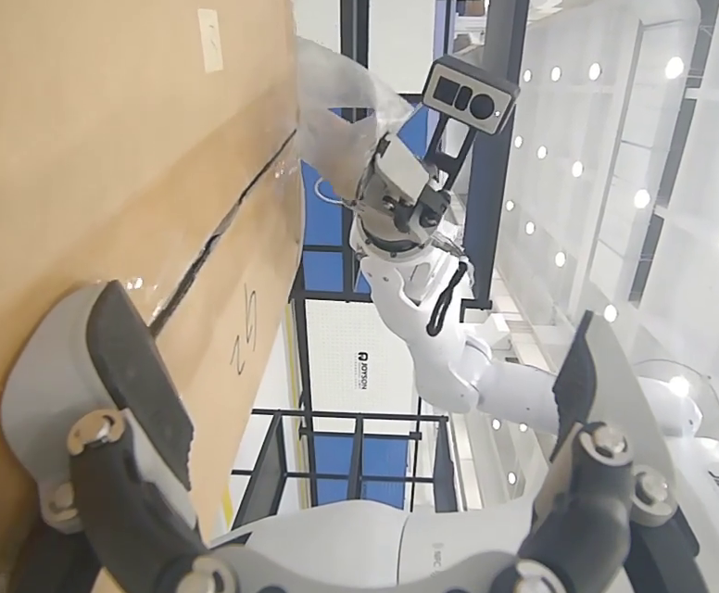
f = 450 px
### Going by depth from the camera, is the point at (x=698, y=232) the nearer one relative to the box near (x=32, y=122)? (Y/N)
N

### Going by depth from the camera, is the point at (x=627, y=201) the nearer one relative to the point at (x=67, y=29)? (Y/N)
N

### Going by depth from the camera, is the point at (x=669, y=44) the nearer one relative to the point at (x=507, y=75)? (Y/N)
N

### Going by depth from the camera, is the point at (x=352, y=40) the nearer one relative to the point at (x=675, y=69)? (Y/N)
Y

### distance the point at (x=627, y=201) and the box near (x=32, y=122)
Roughly is fine. Use a full sentence.
The vector from the point at (x=627, y=201) to the box near (x=32, y=122) has a length of 19 ft.

### The point at (x=675, y=69) from the point at (x=67, y=29), distance? Roughly is fine. Use a full sentence.
The point at (x=675, y=69) and the point at (x=67, y=29) are 19 ft apart.

### distance from the point at (x=669, y=44) to the point at (x=352, y=40)? Roughly is fine. Use a full sentence.
Going straight from the point at (x=669, y=44) to the point at (x=352, y=40) covers 16 ft.

